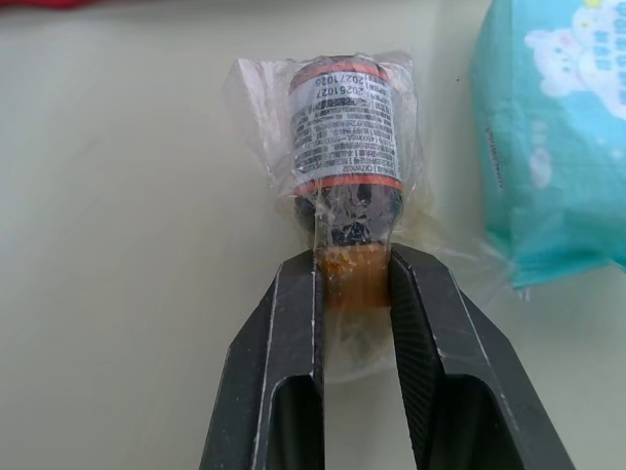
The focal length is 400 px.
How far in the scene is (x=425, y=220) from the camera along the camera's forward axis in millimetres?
112

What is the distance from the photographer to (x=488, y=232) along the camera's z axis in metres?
0.108

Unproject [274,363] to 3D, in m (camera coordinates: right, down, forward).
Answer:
(-0.006, 0.020, 0.061)

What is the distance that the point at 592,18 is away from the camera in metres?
0.110

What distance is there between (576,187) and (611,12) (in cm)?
5.9

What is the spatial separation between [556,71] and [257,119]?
79mm

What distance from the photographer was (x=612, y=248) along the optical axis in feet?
0.298

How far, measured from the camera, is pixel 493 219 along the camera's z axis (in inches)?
4.15

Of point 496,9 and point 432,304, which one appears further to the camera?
point 496,9

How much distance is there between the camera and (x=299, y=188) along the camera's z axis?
95 mm

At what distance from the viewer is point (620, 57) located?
0.343 feet

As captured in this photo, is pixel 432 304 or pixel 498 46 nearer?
pixel 432 304

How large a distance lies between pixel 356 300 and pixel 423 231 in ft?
0.113

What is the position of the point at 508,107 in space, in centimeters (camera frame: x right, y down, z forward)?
(5.1, -3.3, 10.4)

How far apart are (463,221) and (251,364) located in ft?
0.250

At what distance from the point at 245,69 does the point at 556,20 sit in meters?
0.088

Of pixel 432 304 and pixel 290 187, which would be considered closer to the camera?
pixel 432 304

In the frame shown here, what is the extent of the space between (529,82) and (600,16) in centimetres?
3.2

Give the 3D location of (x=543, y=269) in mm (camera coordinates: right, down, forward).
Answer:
(56, 8, 97)

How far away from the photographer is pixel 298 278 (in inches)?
3.13

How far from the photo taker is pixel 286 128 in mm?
105
